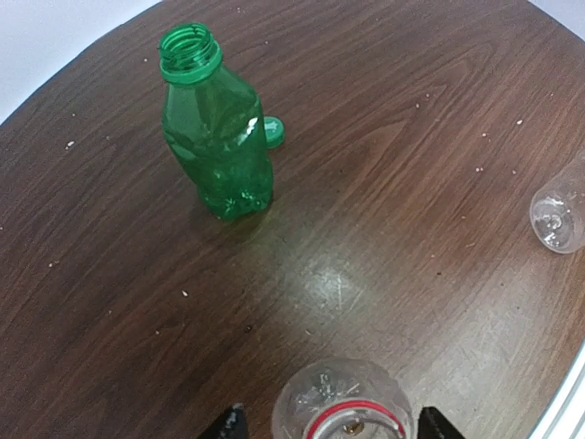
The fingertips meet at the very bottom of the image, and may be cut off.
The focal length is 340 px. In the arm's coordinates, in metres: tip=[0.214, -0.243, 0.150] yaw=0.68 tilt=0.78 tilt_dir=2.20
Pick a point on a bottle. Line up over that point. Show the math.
Bottle: at (212, 119)
Spot straight below the gripper: (323, 393)
Gap right in the image ~ -0.062 m
Gap up in the image ~ 0.136 m
Image right, in the arm's axes = (cos(yaw), sin(yaw)) = (cos(0.68), sin(0.68)) = (0.778, 0.629)
Image up, in the arm's axes = (-sin(yaw), cos(yaw)) = (-0.629, 0.778)
Move = gap right * image right + gap up * image up = -0.062 * (0.778, 0.629) + 0.136 * (-0.629, 0.778) = (-0.134, 0.067) m
Target = tip + move = (0.214, -0.243) + (-0.134, 0.067) = (0.080, -0.176) m
Length of the move = sqrt((-0.134)**2 + 0.067**2) = 0.150 m
Lined up to begin with (within 0.02 m)? 0.150 >= 0.02, so no
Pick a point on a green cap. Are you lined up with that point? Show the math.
Green cap: at (276, 134)
Spot straight below the gripper: (323, 393)
Gap right in the image ~ -0.044 m
Gap up in the image ~ 0.211 m
Image right, in the arm's axes = (cos(yaw), sin(yaw)) = (cos(0.68), sin(0.68)) = (0.778, 0.629)
Image up, in the arm's axes = (-sin(yaw), cos(yaw)) = (-0.629, 0.778)
Move = gap right * image right + gap up * image up = -0.044 * (0.778, 0.629) + 0.211 * (-0.629, 0.778) = (-0.167, 0.136) m
Target = tip + move = (0.214, -0.243) + (-0.167, 0.136) = (0.047, -0.107) m
Length of the move = sqrt((-0.167)**2 + 0.136**2) = 0.215 m
Lined up (within 0.02 m)? 0.215 >= 0.02, so no
